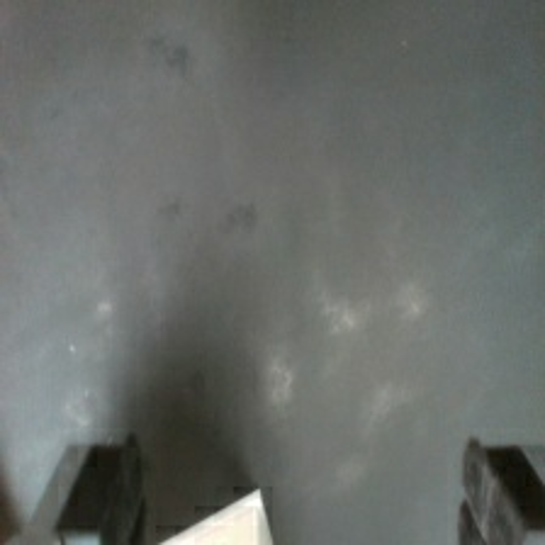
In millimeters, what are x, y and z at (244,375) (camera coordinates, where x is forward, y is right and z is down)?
(160, -13, 25)

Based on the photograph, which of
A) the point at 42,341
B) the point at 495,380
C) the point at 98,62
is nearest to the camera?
the point at 98,62

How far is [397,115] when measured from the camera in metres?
0.140

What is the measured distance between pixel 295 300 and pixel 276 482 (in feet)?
0.172

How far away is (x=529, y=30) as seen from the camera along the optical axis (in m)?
0.136

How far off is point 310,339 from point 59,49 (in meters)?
0.107

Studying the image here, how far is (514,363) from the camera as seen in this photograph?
0.554 ft

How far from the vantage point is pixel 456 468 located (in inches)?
7.10

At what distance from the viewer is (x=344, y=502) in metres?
0.180

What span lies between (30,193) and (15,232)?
0.035 feet

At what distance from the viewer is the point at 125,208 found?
0.460ft

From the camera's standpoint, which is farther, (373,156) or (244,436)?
(244,436)

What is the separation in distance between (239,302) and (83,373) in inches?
2.54

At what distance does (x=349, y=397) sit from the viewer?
0.167 metres

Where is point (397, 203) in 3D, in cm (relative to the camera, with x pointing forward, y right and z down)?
(14.7, 4.7, -1.4)

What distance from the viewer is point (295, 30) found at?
13.0cm

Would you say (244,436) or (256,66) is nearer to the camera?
(256,66)

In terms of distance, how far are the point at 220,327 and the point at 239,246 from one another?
2.1 cm

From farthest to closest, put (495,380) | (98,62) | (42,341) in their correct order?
(495,380) > (42,341) > (98,62)

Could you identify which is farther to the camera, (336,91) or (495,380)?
(495,380)

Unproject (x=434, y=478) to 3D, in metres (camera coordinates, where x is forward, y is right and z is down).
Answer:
(0.181, 0.074, 0.055)

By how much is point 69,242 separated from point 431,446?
159mm

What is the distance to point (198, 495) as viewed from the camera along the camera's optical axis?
0.567 ft
